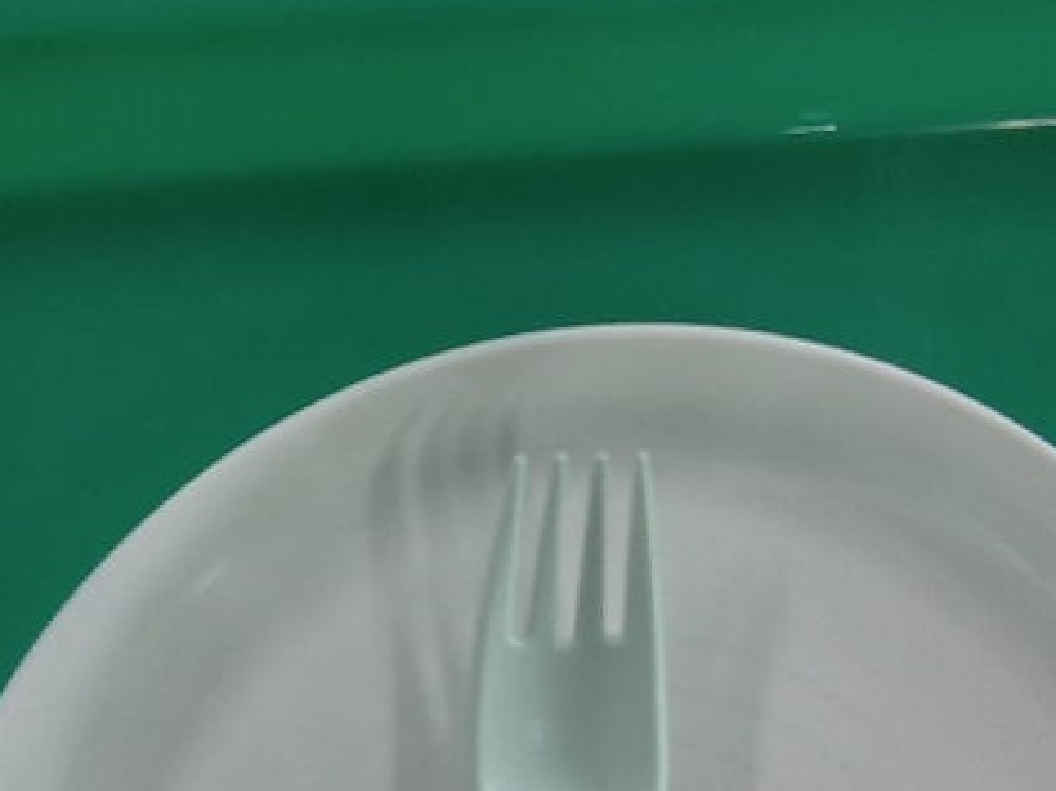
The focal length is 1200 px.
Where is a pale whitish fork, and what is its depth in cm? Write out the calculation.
Position in the image: (573, 699)
Edges: (477, 753), (665, 753)
Span in the image = 665 - 477 = 188 px
Real span ≈ 2.6 cm
Depth = focal length * real span / span in the image = 1200 * 2.6 / 188 = 16.6 cm
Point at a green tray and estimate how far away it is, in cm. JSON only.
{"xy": [39, 209], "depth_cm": 17.5}
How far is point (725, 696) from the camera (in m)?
0.170
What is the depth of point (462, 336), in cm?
17.6
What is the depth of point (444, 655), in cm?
16.7
